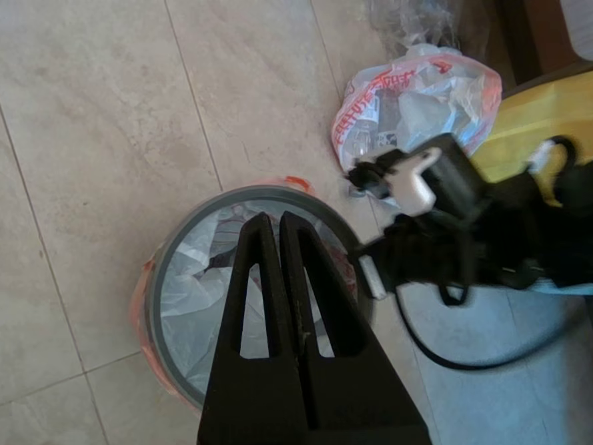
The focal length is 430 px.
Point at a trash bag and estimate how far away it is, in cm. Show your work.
Position in the image: (419, 97)
Edges: (337, 114), (501, 91)
Span in the image = sqrt((501 - 337)^2 + (114 - 91)^2) = 166 px
Actual span ≈ 26.1 cm
Distance = focal length * actual span / span in the image = 430 * 26.1 / 166 = 67.6 cm
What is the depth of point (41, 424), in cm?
63.7
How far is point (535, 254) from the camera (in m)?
0.313
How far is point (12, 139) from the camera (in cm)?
65.7
